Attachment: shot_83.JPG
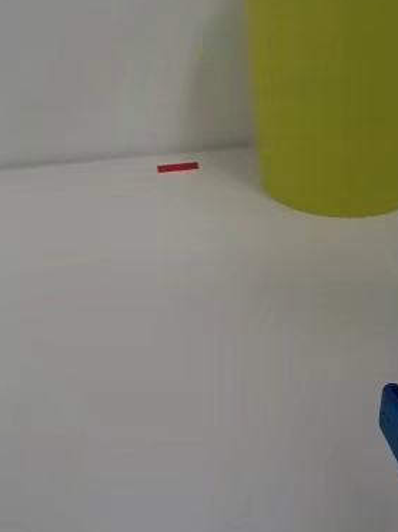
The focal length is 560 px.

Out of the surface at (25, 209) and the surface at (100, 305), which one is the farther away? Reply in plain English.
In this photo, of the surface at (25, 209) and the surface at (100, 305), the more distant one is the surface at (25, 209).

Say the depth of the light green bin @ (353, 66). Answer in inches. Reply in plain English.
The estimated depth of the light green bin @ (353, 66) from the camera is 16.8 in.

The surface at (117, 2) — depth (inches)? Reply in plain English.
Seen from the camera, the surface at (117, 2) lies at a depth of 21.9 in.

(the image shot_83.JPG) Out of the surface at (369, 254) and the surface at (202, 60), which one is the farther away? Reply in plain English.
Of the surface at (369, 254) and the surface at (202, 60), the more remote from the camera is the surface at (202, 60).

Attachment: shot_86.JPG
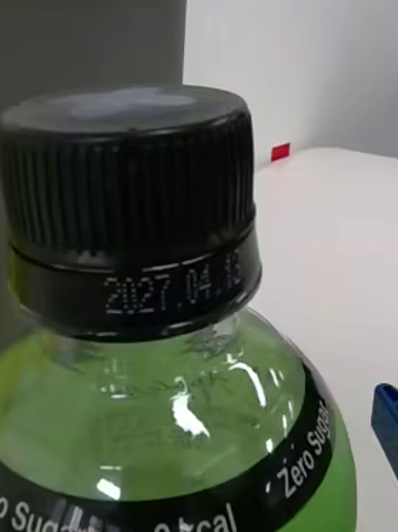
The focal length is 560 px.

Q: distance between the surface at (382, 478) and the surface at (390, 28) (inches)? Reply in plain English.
As the crow flies, the surface at (382, 478) to the surface at (390, 28) is 31.2 in.

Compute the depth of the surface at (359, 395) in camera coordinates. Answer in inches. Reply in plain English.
The depth of the surface at (359, 395) is 13.1 in.

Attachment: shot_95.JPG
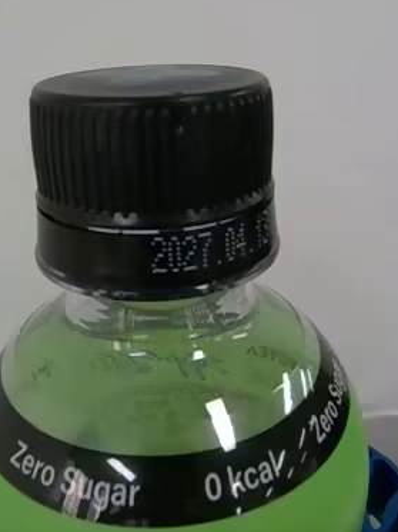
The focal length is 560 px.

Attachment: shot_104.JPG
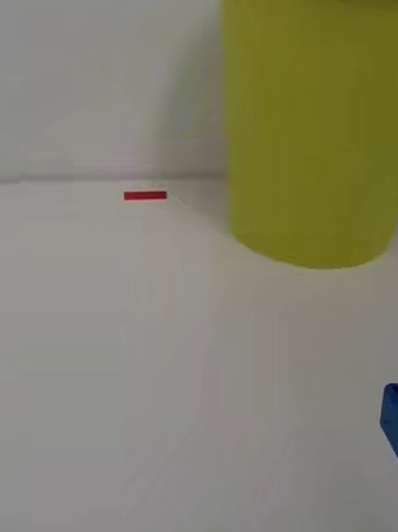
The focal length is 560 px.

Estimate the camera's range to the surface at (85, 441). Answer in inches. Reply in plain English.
The distance between the lens and the surface at (85, 441) is 13.2 in.

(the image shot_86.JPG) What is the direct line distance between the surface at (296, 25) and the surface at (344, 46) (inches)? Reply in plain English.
Between the surface at (296, 25) and the surface at (344, 46), the distance is 5.3 in.

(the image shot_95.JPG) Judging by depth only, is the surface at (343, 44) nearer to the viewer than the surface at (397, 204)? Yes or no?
yes

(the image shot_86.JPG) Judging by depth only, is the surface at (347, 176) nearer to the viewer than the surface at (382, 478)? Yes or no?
no

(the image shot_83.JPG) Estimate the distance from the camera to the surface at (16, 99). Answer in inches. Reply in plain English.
The image puts the surface at (16, 99) at a depth of 23.7 in.

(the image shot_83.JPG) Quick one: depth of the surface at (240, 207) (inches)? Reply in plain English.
The distance from the camera to the surface at (240, 207) comes out to 21.2 in.

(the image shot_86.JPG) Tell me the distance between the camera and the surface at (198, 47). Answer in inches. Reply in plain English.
The surface at (198, 47) has a depth from the camera of 22.8 in.

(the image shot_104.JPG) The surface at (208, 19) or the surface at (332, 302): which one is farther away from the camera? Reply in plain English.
Of the surface at (208, 19) and the surface at (332, 302), the one farther from the camera is the surface at (208, 19).

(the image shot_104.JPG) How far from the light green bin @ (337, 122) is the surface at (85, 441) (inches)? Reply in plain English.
The segment joining the surface at (85, 441) and the light green bin @ (337, 122) has a length of 11.0 in.

